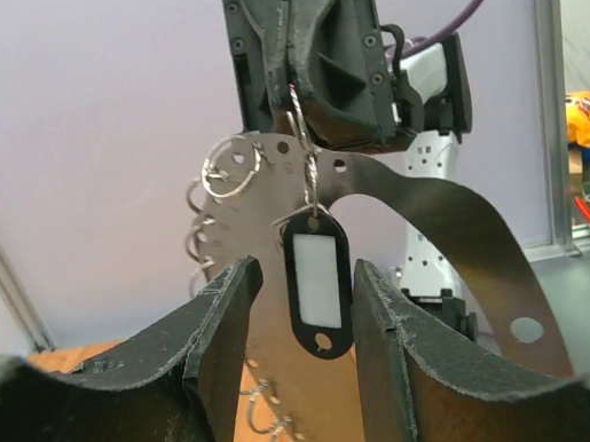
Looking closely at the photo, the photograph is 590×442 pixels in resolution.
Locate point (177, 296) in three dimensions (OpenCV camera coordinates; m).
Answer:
(-0.228, 0.145, 0.967)

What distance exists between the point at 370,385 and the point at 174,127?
77.2 centimetres

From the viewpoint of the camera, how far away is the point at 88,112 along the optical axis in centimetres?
82.5

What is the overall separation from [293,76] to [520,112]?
0.713m

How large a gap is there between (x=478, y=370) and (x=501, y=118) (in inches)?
30.72

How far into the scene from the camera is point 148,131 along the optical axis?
83.0cm

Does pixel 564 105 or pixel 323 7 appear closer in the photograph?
pixel 323 7

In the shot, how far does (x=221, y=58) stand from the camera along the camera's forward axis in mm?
771

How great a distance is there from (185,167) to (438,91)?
0.472 meters

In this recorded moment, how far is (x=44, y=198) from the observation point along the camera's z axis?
2.953 feet

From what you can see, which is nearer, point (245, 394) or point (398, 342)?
point (398, 342)

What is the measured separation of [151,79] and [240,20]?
61.1cm

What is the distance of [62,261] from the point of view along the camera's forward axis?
954 mm

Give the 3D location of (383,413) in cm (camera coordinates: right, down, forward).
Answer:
(1.7, 3.6, 9.3)

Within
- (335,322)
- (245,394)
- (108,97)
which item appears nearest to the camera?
(335,322)

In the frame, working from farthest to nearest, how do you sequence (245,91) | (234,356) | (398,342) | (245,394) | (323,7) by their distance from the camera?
(245,394)
(245,91)
(323,7)
(234,356)
(398,342)

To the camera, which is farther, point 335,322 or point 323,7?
point 323,7

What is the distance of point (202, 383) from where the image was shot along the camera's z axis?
0.254 ft

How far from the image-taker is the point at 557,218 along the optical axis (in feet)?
2.694

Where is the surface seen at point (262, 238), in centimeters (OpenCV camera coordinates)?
(-1.0, 0.6, 16.1)

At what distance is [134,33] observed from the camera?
2.509 ft

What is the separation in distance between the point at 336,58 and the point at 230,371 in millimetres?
155

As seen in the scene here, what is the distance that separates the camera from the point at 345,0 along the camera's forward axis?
0.219 meters
